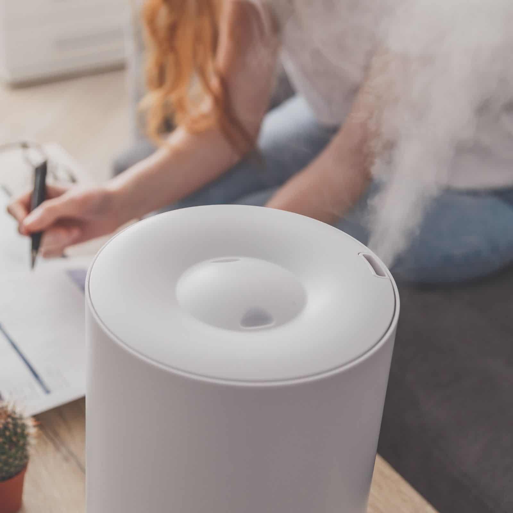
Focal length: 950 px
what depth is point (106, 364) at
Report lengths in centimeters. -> 63.6 cm
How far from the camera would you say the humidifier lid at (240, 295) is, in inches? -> 25.8 in
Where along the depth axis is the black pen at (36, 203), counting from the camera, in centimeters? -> 105.4 cm
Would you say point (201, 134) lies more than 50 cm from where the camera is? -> yes
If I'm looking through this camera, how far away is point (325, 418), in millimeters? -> 627 mm
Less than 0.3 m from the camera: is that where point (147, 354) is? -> no
